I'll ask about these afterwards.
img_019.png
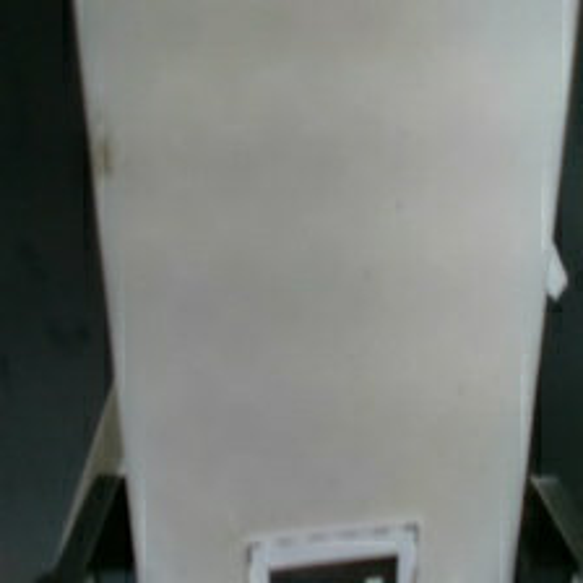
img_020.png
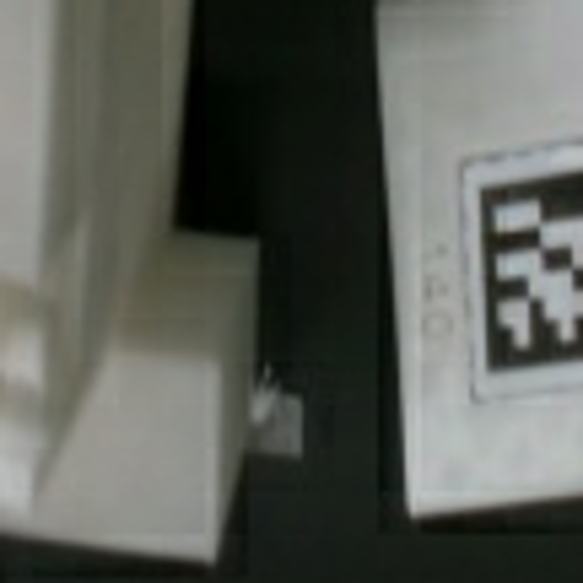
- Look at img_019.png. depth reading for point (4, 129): 185 mm
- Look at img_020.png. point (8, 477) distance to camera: 110 mm
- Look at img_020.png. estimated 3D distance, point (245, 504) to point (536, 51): 78 mm
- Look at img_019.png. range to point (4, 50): 179 mm
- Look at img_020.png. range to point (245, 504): 173 mm
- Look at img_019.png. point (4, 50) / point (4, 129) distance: 19 mm
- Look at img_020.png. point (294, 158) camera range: 155 mm
